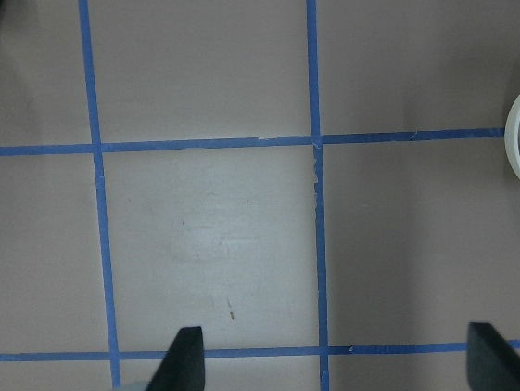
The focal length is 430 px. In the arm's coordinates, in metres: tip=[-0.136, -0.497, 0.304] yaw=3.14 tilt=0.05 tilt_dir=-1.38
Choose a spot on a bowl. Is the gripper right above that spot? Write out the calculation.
Bowl: pixel (517, 155)
Where the gripper would land: (315, 212)
Gap right in the picture ≈ 0.184 m
Gap up in the picture ≈ 0.058 m
Picture right, in the arm's axes = (cos(yaw), sin(yaw)) = (cos(3.14), sin(3.14)) = (-1.000, 0.002)
Picture up, in the arm's axes = (-sin(yaw), cos(yaw)) = (-0.002, -1.000)
Move = gap right × picture right + gap up × picture up = 0.184 × (-1.000, 0.002) + 0.058 × (-0.002, -1.000) = (-0.184, -0.058) m
Target = tip + move = (-0.136, -0.497) + (-0.184, -0.058) = (-0.320, -0.555) m
Distance to move = √((-0.184)² + (-0.058)²) = 0.193 m
Lined up (within 0.02 m)? 0.193 ≥ 0.02, so no
